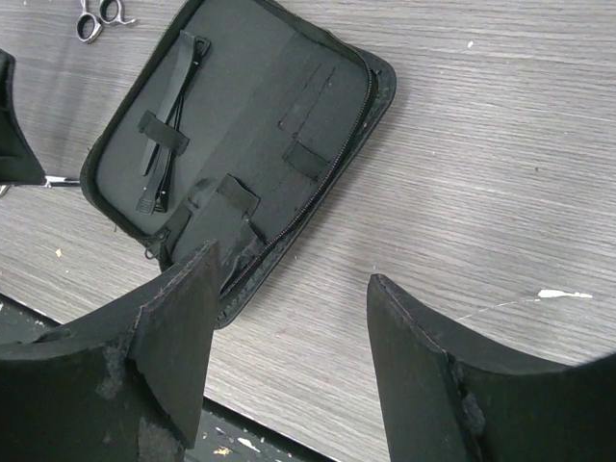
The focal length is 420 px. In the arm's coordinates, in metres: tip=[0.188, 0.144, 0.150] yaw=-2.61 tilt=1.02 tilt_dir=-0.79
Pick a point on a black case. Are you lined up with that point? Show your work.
Black case: at (290, 91)
Spot straight below the gripper: (370, 275)
Offset right in the image ≈ -0.053 m
Offset up in the image ≈ 0.131 m
Image right, in the arm's axes = (cos(yaw), sin(yaw)) = (cos(-2.61), sin(-2.61)) = (-0.862, -0.507)
Image up, in the arm's axes = (-sin(yaw), cos(yaw)) = (0.507, -0.862)
Move = offset right × image right + offset up × image up = -0.053 × (-0.862, -0.507) + 0.131 × (0.507, -0.862) = (0.112, -0.086) m
Target = tip + move = (0.188, 0.144) + (0.112, -0.086) = (0.300, 0.058) m
Length of the move = √(0.112² + (-0.086)²) = 0.141 m
Lined up (within 0.02 m)? 0.141 ≥ 0.02, so no
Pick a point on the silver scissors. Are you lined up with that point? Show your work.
Silver scissors: at (103, 19)
Spot straight below the gripper: (370, 275)
Offset right in the image ≈ -0.241 m
Offset up in the image ≈ 0.231 m
Image right, in the arm's axes = (cos(yaw), sin(yaw)) = (cos(-2.61), sin(-2.61)) = (-0.862, -0.507)
Image up, in the arm's axes = (-sin(yaw), cos(yaw)) = (0.507, -0.862)
Move = offset right × image right + offset up × image up = -0.241 × (-0.862, -0.507) + 0.231 × (0.507, -0.862) = (0.325, -0.077) m
Target = tip + move = (0.188, 0.144) + (0.325, -0.077) = (0.513, 0.067) m
Length of the move = √(0.325² + (-0.077)²) = 0.334 m
Lined up (within 0.02 m)? 0.334 ≥ 0.02, so no
